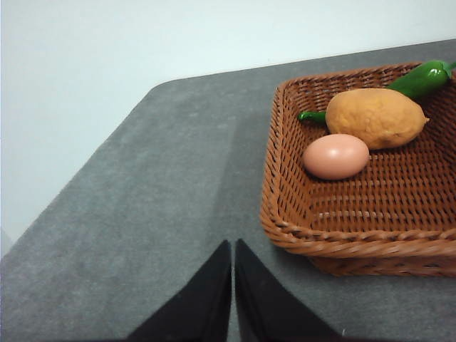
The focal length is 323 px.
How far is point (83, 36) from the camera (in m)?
0.704
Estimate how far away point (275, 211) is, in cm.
21.6
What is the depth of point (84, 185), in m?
0.411
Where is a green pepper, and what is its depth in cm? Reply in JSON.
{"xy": [420, 79], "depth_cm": 34.4}
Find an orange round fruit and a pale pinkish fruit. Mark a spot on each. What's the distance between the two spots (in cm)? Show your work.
Orange round fruit: pixel (375, 118), depth ≈ 30.7 cm
Pale pinkish fruit: pixel (335, 156), depth ≈ 29.2 cm
Gap in the image plane ≈ 5.7 cm
Depth gap = 30.7 − 29.2 = 1.5 cm
Distance = √(gap in the image plane² + depth gap²) = √(5.7² + 1.5²) = 5.9 cm
